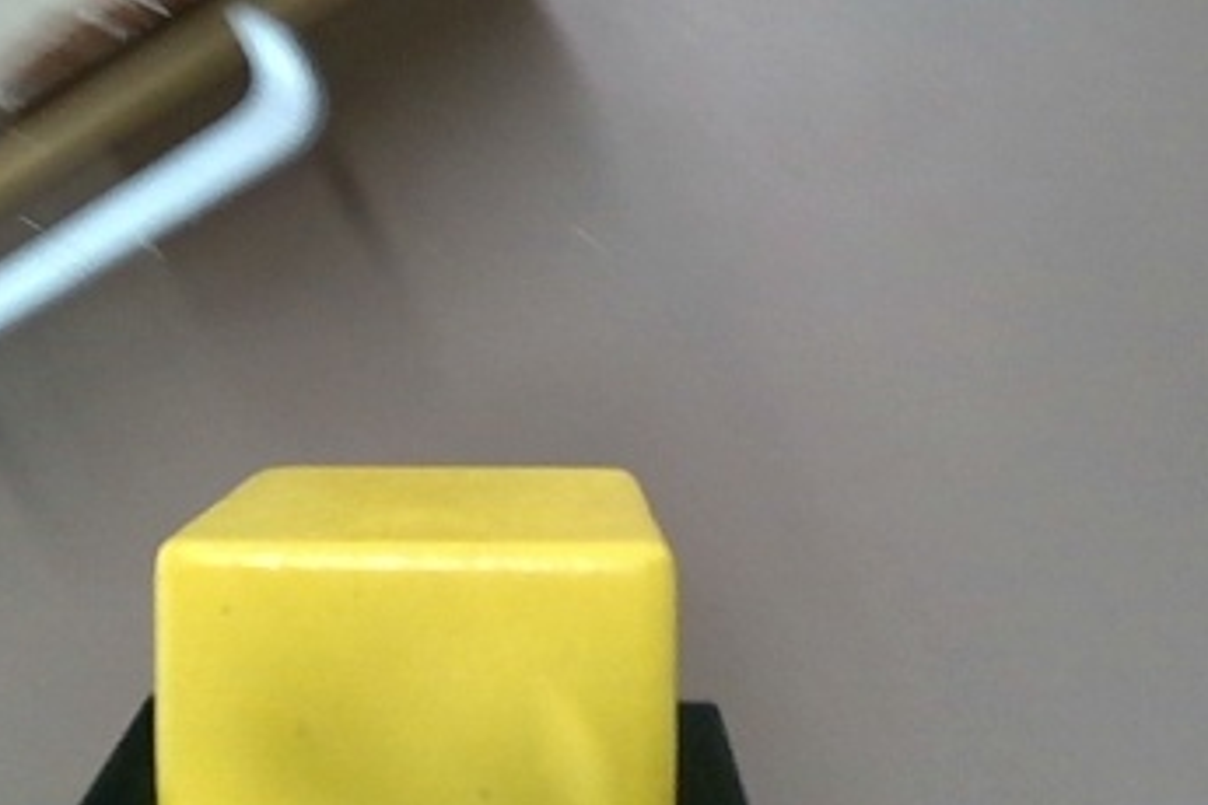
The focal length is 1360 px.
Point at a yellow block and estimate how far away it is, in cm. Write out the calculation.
Location: (418, 663)
Edge pixels: (159, 762), (674, 762)
Span in pixels = 674 - 159 = 515 px
Physical span ≈ 5.2 cm
Distance = focal length · physical span / span in pixels = 1360 · 5.2 / 515 = 13.7 cm
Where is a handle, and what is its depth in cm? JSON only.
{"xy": [278, 120], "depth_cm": 32.9}
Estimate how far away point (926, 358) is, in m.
0.47
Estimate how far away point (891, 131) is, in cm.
47.1
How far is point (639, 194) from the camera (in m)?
0.48
